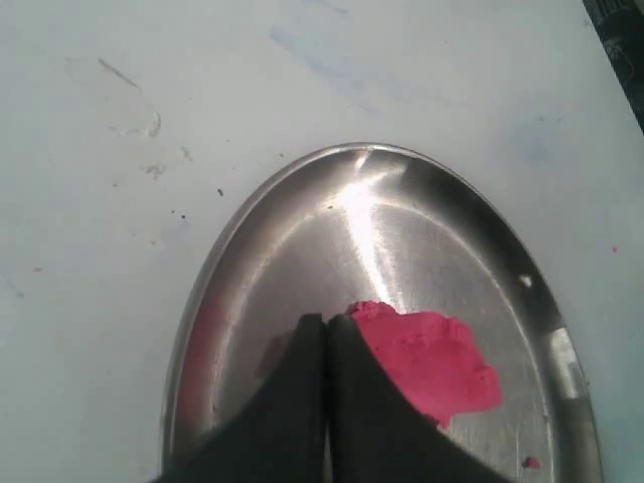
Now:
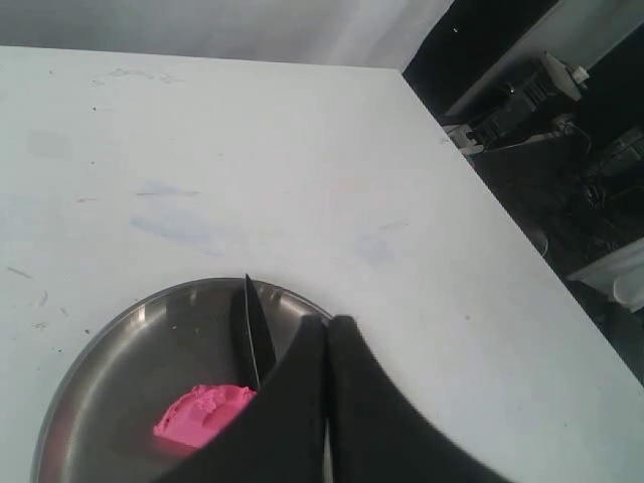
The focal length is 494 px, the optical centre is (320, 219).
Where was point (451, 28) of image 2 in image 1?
out of view
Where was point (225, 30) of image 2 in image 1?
out of view
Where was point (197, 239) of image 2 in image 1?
[350, 83]
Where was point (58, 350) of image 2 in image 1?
[182, 216]
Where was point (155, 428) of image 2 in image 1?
hidden
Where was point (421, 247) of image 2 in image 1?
[574, 152]
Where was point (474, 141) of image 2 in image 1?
hidden
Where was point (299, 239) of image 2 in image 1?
[460, 113]
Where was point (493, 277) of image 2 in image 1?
[635, 205]
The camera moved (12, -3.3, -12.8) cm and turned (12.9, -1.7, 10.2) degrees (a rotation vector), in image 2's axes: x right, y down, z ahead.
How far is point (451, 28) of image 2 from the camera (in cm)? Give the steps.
In image 1: out of view, so can't triangulate
Depth ≈ 206.4 cm
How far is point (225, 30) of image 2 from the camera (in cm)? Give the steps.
In image 1: out of view, so can't triangulate
Depth ≈ 61.9 cm
